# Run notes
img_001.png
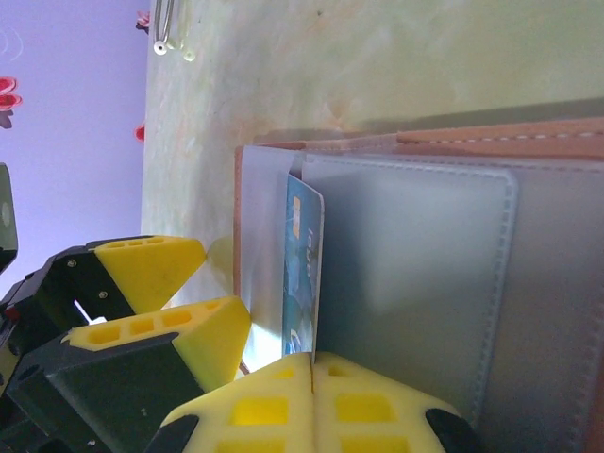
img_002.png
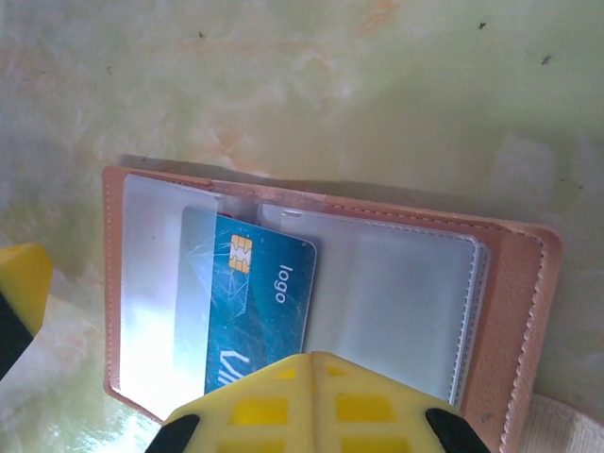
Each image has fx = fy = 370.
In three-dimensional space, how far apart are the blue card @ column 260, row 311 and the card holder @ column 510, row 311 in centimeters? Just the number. 7.2
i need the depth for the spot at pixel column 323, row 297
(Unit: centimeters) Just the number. 11.1
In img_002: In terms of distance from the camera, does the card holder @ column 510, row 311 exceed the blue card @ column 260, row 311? No
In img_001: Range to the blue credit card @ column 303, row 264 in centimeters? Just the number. 11.0
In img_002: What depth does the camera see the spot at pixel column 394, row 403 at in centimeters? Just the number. 6.7
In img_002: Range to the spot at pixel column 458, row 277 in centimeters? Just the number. 9.3
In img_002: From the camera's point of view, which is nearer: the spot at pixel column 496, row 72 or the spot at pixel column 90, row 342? spot at pixel column 496, row 72
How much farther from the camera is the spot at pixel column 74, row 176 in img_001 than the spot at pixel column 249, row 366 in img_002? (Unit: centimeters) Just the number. 44.4
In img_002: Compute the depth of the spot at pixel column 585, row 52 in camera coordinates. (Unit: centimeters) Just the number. 7.9
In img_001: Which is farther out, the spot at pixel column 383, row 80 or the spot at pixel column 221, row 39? spot at pixel column 221, row 39
